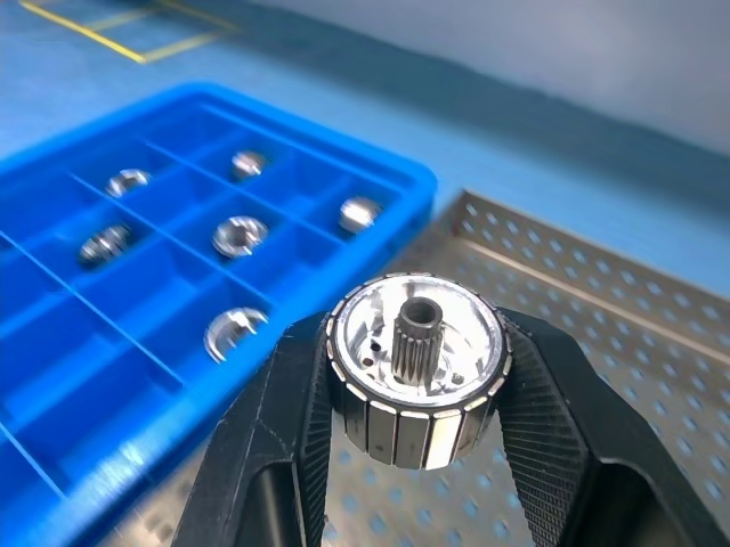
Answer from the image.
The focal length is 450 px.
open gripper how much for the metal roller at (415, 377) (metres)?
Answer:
0.031 m
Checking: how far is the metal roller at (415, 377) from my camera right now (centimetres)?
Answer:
7.9 cm
